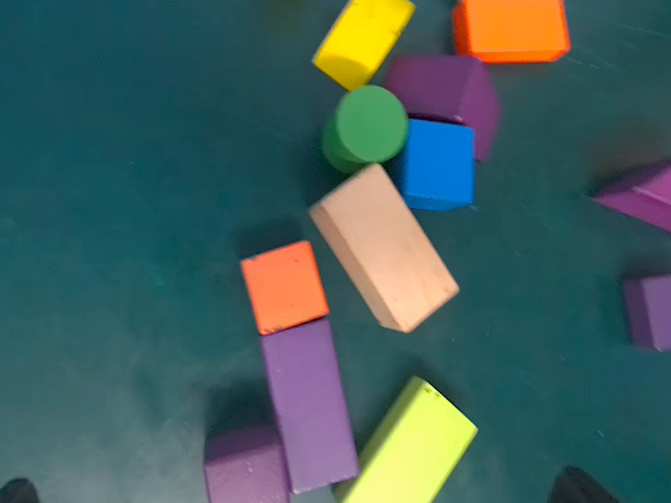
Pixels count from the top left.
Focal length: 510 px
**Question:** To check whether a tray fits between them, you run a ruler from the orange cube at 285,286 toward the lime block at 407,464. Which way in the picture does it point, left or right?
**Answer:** right

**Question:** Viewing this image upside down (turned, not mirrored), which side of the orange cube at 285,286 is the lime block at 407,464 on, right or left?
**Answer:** left

